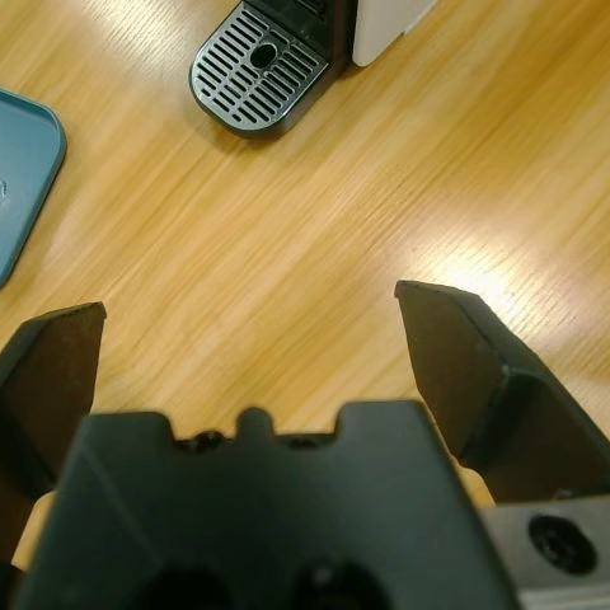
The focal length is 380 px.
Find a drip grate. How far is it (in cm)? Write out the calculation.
Position in the image: (259, 71)
Edge pixels: (216, 114), (285, 32)
Span in pixels = sqrt((285 - 216)^2 + (114 - 32)^2) = 107 px
Actual span ≈ 7.4 cm
Depth = focal length * actual span / span in pixels = 380 * 7.4 / 107 = 26.3 cm
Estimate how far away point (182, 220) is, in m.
0.29
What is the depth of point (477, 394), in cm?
8.0
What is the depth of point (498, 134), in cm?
25.5
